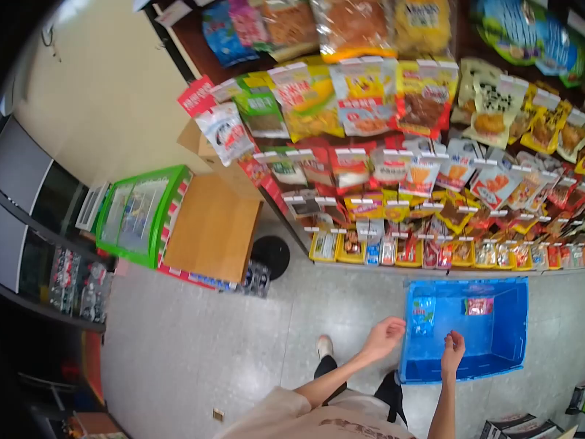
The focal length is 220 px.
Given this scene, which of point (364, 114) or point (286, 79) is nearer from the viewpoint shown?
point (286, 79)

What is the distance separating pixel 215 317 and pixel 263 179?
136.4 cm

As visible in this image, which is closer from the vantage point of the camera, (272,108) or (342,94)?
(342,94)

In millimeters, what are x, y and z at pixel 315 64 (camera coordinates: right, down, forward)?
(46, -413, 488)

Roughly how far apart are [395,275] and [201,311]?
5.156 ft

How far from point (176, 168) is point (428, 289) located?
156.7 cm

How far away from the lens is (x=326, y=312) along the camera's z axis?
141.9 centimetres

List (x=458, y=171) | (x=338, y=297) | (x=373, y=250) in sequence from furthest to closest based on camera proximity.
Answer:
(x=338, y=297)
(x=373, y=250)
(x=458, y=171)

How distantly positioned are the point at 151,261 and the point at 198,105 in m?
0.956

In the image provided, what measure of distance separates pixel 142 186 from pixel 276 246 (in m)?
1.206

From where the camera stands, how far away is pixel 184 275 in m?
1.322

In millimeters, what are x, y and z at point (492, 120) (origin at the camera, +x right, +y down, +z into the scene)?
(482, -261, 347)

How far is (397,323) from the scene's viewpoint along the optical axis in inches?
18.57

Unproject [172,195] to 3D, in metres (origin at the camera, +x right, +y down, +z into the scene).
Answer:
(-0.725, -0.150, 1.201)

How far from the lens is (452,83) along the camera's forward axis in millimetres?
338

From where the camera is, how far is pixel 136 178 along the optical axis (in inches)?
58.25

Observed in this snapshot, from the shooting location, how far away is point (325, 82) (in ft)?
1.489

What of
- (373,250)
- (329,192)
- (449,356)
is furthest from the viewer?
(373,250)

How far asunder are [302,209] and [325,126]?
1.809ft

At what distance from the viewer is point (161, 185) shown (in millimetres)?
1398

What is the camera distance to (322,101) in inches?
20.07

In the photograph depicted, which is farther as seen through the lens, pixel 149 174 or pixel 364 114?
pixel 149 174

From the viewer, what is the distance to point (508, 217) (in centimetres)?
67.0
